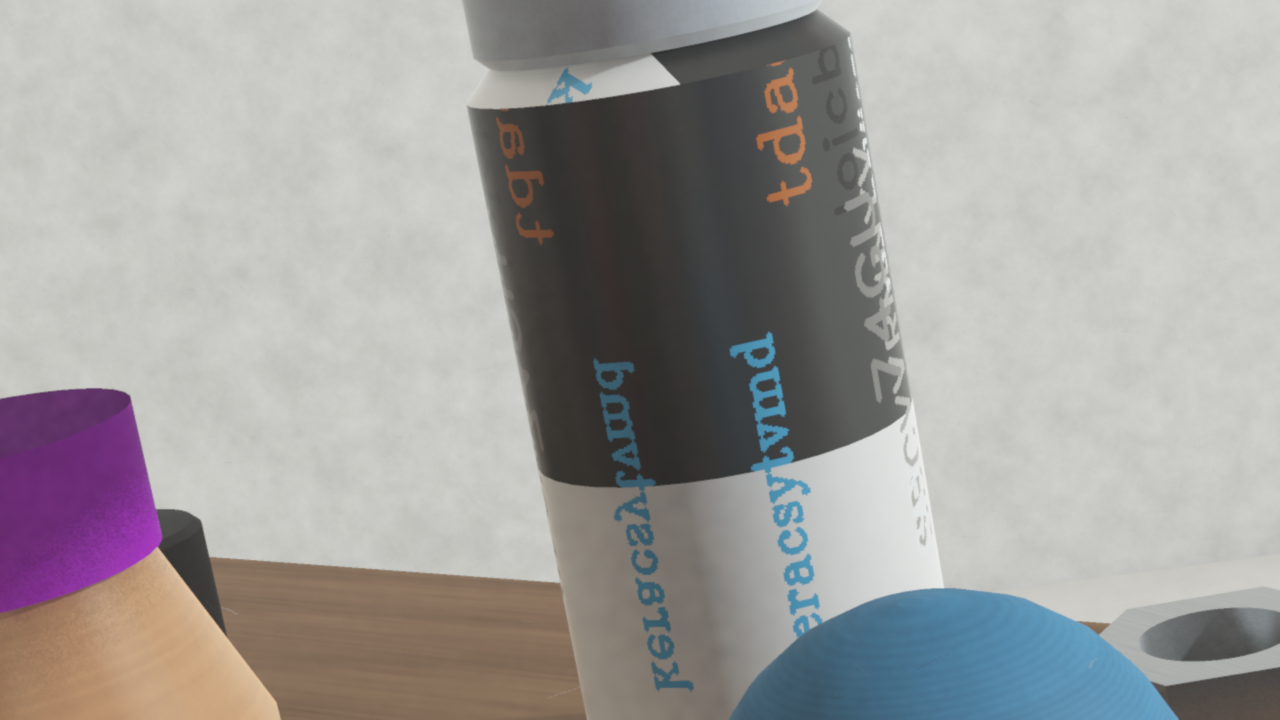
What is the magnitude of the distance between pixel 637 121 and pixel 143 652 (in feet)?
0.620

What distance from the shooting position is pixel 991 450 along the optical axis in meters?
3.452

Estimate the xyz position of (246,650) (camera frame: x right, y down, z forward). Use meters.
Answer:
(-0.084, 0.062, 0.591)

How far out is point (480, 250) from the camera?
3487mm

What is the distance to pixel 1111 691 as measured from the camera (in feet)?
0.954

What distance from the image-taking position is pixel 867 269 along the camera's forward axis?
434mm

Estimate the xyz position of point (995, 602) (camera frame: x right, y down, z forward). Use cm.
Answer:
(3.8, 2.6, 29.9)

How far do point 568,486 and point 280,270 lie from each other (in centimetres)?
312.6

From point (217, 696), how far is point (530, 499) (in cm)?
331.3

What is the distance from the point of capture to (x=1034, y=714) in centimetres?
28.4

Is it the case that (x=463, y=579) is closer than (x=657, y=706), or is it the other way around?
(x=657, y=706)

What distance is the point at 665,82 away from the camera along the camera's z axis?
414 millimetres

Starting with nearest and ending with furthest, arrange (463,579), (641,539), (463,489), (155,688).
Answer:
(155,688) → (641,539) → (463,579) → (463,489)

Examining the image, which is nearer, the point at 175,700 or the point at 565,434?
the point at 175,700

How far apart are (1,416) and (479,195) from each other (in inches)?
127.12

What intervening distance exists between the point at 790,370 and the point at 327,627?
0.666 feet

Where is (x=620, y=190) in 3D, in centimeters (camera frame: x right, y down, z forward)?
(-0.3, -2.6, 41.8)

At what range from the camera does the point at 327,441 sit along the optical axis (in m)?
3.574

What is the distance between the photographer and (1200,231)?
3.353 metres

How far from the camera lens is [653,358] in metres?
0.423

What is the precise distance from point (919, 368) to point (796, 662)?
3.160 meters

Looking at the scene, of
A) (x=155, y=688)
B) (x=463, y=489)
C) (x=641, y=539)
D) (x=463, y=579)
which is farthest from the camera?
(x=463, y=489)

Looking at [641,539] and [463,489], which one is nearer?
[641,539]
